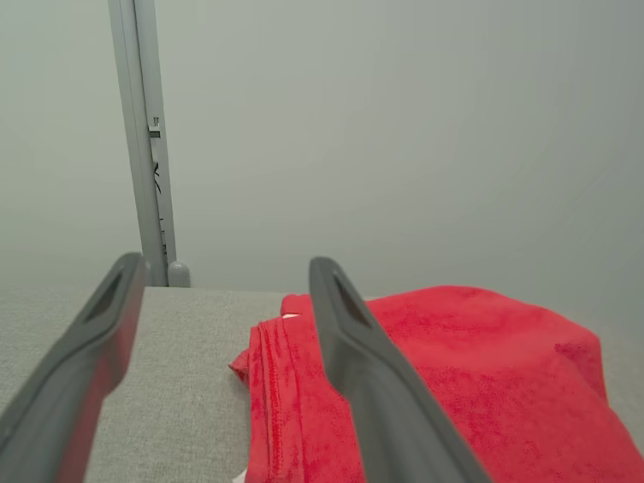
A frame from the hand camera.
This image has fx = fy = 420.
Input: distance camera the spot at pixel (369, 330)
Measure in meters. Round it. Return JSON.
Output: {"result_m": 0.09}
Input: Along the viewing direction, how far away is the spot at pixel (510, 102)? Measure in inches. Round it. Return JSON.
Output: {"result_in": 26}
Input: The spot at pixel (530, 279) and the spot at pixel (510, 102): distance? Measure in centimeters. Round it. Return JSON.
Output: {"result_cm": 30}
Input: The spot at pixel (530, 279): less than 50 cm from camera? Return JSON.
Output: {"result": false}
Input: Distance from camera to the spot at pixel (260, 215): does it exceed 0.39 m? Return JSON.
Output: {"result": true}
